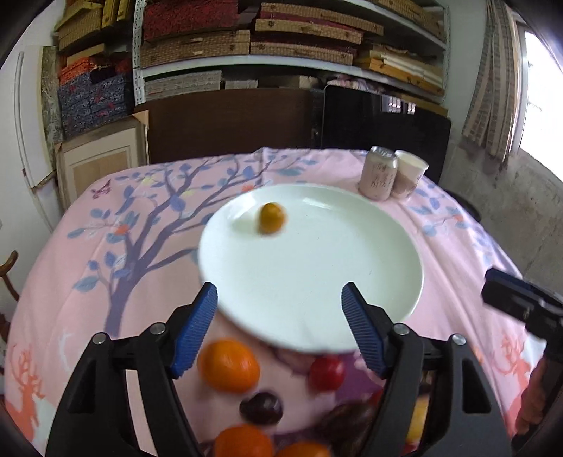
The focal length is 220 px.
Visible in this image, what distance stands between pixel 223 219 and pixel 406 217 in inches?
12.11

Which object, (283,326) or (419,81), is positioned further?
(419,81)

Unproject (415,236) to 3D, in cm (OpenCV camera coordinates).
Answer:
(22.2, 0.6, 30.0)

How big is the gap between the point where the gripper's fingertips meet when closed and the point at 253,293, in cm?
8.6

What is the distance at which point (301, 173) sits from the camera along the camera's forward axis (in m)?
0.429

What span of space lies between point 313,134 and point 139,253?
3.365ft

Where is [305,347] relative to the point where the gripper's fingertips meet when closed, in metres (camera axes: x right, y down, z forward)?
(0.020, 0.049, 0.009)

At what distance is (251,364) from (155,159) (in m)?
1.078

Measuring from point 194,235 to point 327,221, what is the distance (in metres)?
0.185

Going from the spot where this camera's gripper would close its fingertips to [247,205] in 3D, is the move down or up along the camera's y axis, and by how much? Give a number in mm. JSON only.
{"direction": "up", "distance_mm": 72}

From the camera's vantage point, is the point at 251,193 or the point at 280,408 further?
the point at 251,193

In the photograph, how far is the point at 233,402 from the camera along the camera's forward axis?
5.14 inches

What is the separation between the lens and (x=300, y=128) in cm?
100.6

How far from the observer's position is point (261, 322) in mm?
169

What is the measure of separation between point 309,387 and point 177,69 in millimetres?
1170

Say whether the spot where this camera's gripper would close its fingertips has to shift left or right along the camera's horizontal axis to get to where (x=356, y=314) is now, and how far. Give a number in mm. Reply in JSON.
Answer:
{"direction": "right", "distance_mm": 37}

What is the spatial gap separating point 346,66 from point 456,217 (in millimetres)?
999

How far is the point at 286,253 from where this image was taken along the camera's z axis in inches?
10.13

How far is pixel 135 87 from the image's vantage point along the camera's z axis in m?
0.709

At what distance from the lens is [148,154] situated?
86.4 centimetres

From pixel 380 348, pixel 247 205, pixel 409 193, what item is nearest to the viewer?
pixel 380 348

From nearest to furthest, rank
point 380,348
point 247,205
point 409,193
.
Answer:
1. point 380,348
2. point 247,205
3. point 409,193

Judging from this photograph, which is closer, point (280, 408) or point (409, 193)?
point (280, 408)

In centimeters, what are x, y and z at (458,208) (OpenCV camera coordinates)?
(39.7, -5.1, 35.2)

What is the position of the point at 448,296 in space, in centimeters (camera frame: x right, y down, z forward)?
(22.2, 8.4, 20.8)

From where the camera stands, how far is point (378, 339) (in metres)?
0.069

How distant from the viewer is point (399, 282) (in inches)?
8.38
